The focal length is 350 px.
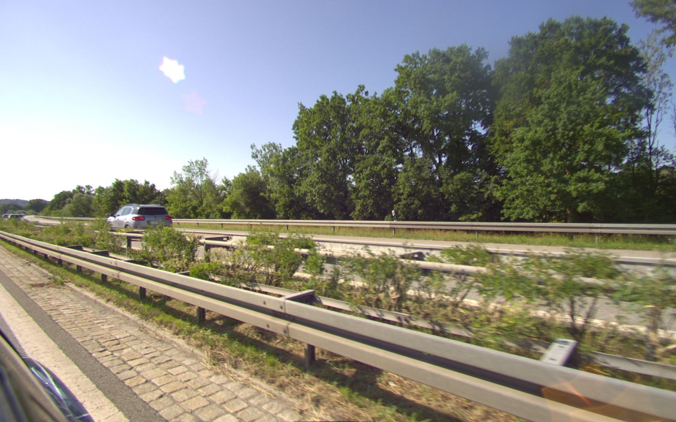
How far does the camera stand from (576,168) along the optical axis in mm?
24174

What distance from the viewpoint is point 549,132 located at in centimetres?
2312

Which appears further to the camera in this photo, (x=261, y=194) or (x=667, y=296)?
(x=261, y=194)

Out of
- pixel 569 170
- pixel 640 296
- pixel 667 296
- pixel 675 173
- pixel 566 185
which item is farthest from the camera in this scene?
pixel 675 173

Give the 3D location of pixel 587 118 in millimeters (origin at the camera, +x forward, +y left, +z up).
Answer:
(23121, -16782, 5861)

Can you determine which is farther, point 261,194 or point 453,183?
point 261,194

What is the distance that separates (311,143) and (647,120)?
37.9m

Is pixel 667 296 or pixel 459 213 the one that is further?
pixel 459 213

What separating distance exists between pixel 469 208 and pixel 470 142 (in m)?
12.0

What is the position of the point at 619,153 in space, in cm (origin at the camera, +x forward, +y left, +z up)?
(2330, -1904, 361)

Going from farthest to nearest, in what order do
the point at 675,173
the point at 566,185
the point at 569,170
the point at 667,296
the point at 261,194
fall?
the point at 261,194, the point at 675,173, the point at 569,170, the point at 566,185, the point at 667,296

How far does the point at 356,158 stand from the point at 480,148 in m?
16.1

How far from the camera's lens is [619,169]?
2182 centimetres

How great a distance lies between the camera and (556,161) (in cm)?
2207

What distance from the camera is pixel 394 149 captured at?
39436 mm

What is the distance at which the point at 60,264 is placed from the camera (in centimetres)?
972

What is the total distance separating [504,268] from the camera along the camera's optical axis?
9.00ft

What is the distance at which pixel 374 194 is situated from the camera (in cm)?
4194

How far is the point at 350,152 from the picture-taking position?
5357 cm

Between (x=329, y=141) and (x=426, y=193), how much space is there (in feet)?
53.8

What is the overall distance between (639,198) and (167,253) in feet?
127

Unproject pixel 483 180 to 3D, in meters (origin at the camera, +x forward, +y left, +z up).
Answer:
(40.47, -17.38, 3.33)

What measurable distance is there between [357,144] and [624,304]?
4907 centimetres
